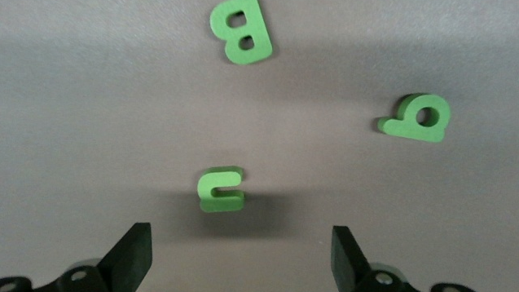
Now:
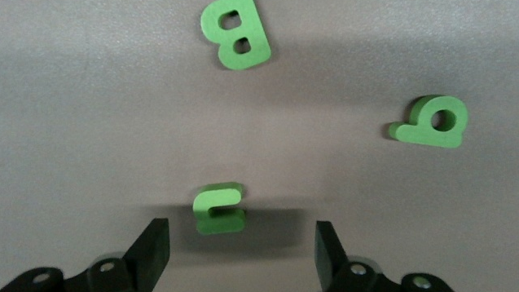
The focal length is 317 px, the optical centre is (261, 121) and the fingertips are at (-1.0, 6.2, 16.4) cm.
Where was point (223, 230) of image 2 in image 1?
[224, 208]
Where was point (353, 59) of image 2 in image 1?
[347, 58]
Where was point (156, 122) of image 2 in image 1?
[167, 109]
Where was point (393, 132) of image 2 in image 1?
[382, 126]
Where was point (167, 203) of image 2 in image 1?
[173, 183]
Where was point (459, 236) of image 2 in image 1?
[440, 224]
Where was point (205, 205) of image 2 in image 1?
[208, 185]
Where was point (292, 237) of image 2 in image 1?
[286, 218]
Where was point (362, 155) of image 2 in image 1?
[352, 146]
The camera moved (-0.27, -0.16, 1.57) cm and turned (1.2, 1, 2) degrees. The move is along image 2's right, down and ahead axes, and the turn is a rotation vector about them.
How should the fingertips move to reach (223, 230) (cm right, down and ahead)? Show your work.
In image 1: (224, 208)
Lens distortion: small
With the camera's turn undone = (224, 208) rotated by (-1.2, -1, -2) degrees = (221, 217)
Parallax in y = 217 - 230 = -13 px
Pixels from centre = 217 - 121 = 96 px
Depth = (focal length · move down - pixels from centre · move ahead) / parallax = (317 · (-0.16) - 96 · 1.57) / (-13) = (-50.72 - 150.72) / (-13) = -201.44 / (-13) = 15.5 cm
Right of the camera = (x - centre x) · depth / focal length = (223 - 261) · 15.5 / 317 = -1.9 cm
Down from the camera = (y - centre y) · depth / focal length = (230 - 121) · 15.5 / 317 = 5.3 cm
From the fingertips = (right, down, depth) - fingertips = (-1.9, 5.3, 15.5) - (-1.0, 6.2, 16.4) = (-0.9, -0.9, -0.9) cm
Between the fingers? yes
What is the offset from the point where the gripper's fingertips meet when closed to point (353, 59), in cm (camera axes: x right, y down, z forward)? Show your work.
In image 1: (347, 58)
Lens distortion: small
With the camera's turn undone = (347, 58) rotated by (-1.2, -1, -2) degrees = (339, 62)
Parallax in x = 339 - 353 = -14 px
Pixels from centre = 339 - 261 = 78 px
Depth = (focal length · move right - pixels from centre · move ahead) / parallax = (317 · (-0.27) - 78 · 1.57) / (-14) = (-85.59 - 122.46) / (-14) = -208.05 / (-14) = 14.9 cm
Right of the camera = (x - centre x) · depth / focal length = (353 - 261) · 14.9 / 317 = 4.3 cm
Down from the camera = (y - centre y) · depth / focal length = (59 - 121) · 14.9 / 317 = -2.9 cm
From the fingertips = (right, down, depth) - fingertips = (4.3, -2.9, 14.9) - (-1.0, 6.2, 16.4) = (5.3, -9.1, -1.5) cm
Between the fingers? no
